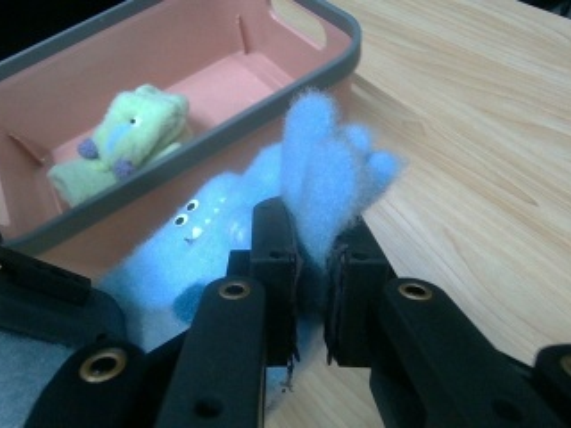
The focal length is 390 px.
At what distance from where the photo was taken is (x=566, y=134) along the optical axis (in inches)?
11.52

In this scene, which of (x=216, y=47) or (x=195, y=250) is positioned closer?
(x=195, y=250)

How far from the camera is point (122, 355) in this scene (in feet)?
0.180

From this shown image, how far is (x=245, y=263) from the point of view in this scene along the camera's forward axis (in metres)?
0.083

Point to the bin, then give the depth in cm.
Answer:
[181,54], 36.7 cm

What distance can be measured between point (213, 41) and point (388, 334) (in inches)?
14.74

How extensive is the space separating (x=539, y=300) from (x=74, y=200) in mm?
300

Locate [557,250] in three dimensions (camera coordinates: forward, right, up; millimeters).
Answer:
(245, 166, -22)

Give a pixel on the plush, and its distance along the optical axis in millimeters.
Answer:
[122,141], 282 millimeters

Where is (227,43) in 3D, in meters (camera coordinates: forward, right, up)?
(0.386, -0.059, 0.171)

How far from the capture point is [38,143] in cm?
34.0

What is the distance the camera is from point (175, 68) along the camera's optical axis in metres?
0.373

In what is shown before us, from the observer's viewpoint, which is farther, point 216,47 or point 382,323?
point 216,47

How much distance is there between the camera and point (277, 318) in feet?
0.247

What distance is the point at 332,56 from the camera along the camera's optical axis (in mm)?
290

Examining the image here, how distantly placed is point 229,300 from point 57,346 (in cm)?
5.7

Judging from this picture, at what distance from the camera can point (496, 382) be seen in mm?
51

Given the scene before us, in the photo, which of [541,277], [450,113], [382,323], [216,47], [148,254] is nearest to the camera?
[382,323]

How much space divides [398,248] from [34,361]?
8.41 inches
